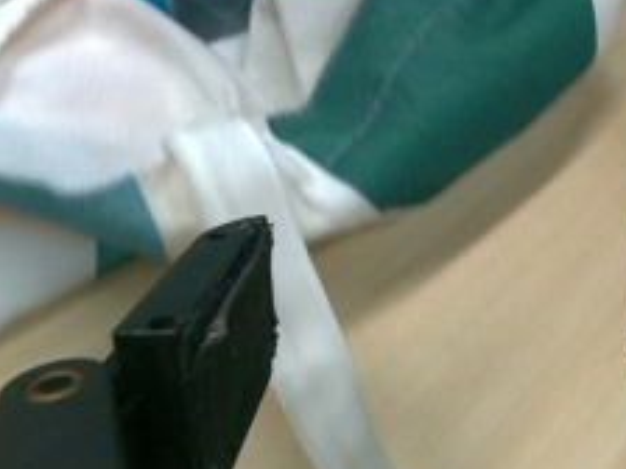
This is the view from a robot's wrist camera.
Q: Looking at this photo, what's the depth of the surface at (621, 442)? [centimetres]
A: 15.7 centimetres.
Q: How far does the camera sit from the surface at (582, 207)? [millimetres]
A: 203 millimetres.
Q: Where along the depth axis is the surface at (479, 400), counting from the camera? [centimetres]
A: 16.6 centimetres.
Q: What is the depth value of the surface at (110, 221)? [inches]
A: 6.5 inches.
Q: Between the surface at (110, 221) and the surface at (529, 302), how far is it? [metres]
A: 0.122 metres.
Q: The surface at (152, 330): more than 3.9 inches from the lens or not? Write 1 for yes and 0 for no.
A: 0
